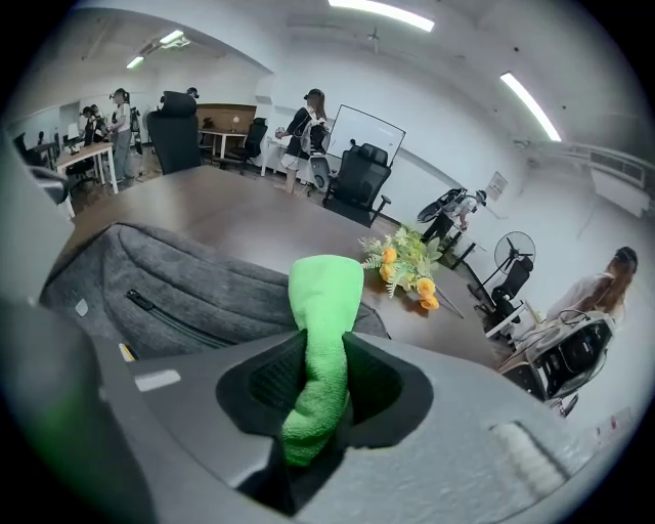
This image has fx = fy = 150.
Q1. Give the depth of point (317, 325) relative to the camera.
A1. The depth of point (317, 325) is 0.10 m.

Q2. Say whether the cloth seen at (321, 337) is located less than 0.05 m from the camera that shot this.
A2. No

